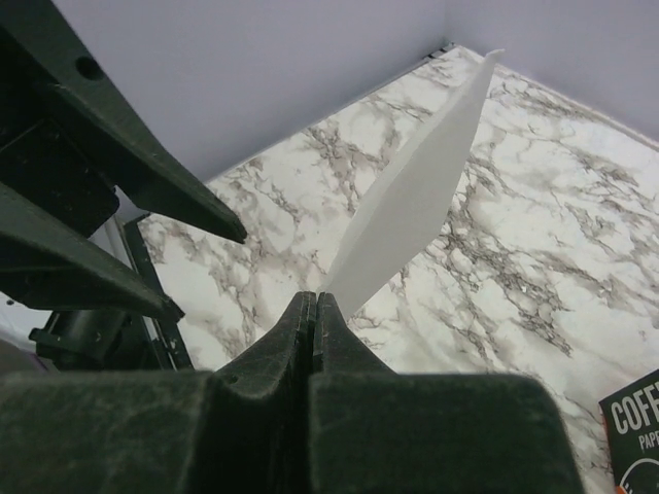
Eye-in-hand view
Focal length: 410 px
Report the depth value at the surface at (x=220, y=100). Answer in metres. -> Depth: 0.674 metres.
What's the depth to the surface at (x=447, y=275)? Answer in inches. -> 20.7 inches or so.
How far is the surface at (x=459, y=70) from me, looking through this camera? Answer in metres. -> The depth is 0.760 metres.
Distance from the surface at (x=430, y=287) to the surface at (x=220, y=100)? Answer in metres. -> Best guess: 0.461 metres.
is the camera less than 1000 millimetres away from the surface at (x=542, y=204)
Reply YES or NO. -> YES
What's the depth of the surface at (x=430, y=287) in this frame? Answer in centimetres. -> Roughly 52.0 centimetres from the viewpoint.
